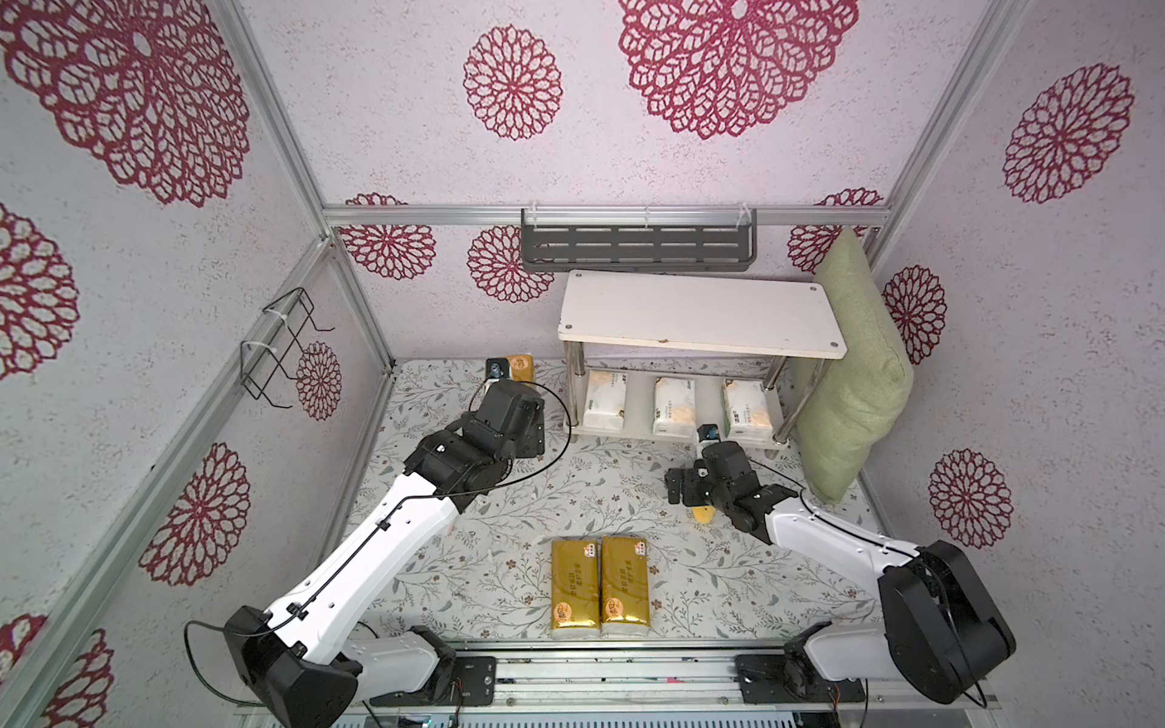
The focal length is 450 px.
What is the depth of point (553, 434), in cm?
108.5
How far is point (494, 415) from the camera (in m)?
0.526
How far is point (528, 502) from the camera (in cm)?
97.4
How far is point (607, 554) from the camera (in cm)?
82.8
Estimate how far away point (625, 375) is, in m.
1.053
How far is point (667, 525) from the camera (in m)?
0.937
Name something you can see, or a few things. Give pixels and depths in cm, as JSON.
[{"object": "white two-tier shelf", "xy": [784, 319], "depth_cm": 82.6}, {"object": "green pillow", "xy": [850, 400], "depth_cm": 77.6}]
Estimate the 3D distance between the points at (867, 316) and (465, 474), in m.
0.731
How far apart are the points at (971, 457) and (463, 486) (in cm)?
86.7
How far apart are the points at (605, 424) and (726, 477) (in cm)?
34.1
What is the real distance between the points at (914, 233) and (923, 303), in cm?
14.9
